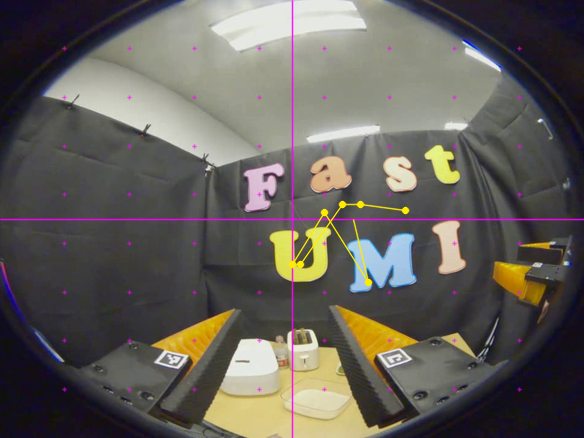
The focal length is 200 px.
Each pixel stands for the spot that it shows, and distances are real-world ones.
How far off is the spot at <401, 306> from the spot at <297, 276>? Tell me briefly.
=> 24.9in
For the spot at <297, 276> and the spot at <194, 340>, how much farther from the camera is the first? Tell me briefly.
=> Looks like 39.6in.
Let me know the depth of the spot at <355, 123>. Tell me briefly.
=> Its depth is about 108.7in.
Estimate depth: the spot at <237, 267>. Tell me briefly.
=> About 49.0in.
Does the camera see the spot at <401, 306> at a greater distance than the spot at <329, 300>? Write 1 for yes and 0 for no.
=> 0
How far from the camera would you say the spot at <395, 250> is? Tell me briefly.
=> Roughly 37.0in from the viewpoint.
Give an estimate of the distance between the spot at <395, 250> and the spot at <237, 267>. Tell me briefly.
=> My estimate is 39.3in.
